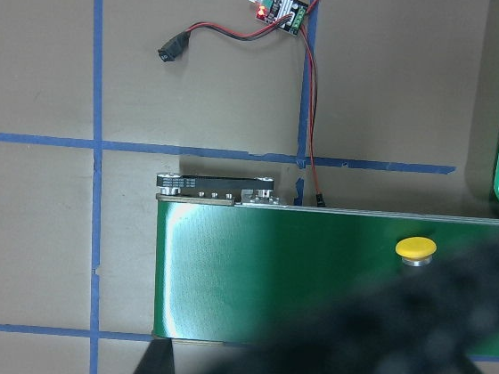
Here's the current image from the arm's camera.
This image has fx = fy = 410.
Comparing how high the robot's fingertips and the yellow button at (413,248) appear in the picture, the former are lower.
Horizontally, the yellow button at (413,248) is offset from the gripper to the right.
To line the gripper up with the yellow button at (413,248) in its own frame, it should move 5.4 in right and 1.0 in down.
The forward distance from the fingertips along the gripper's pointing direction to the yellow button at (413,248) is 10.2 in.
